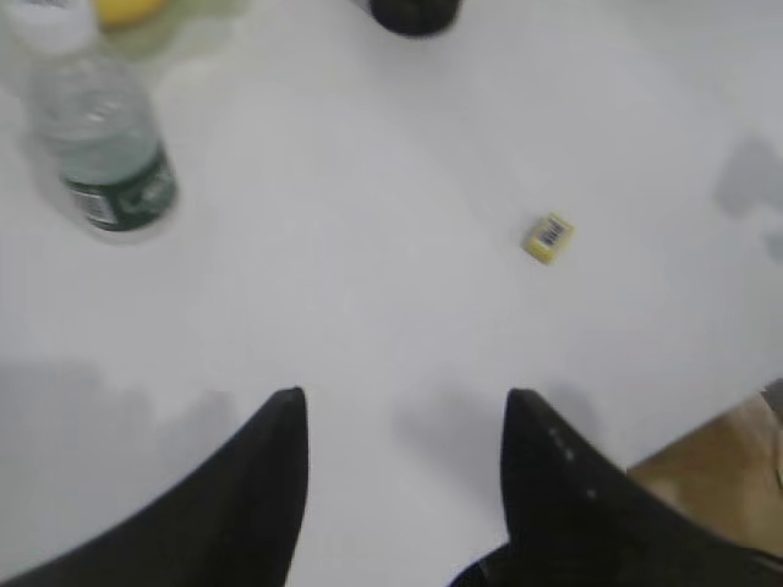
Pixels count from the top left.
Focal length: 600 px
Which direction and how far sideways to align the fingertips with the small yellow eraser seen at (551, 235)? Measure in centimeters. Return JSON. Positive means left.
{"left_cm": -11}
Question for the scene: gripper goes 59 centimetres ahead in its facing direction — is the small yellow eraser seen at (551, 235) still beyond it? Return JSON.
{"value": false}
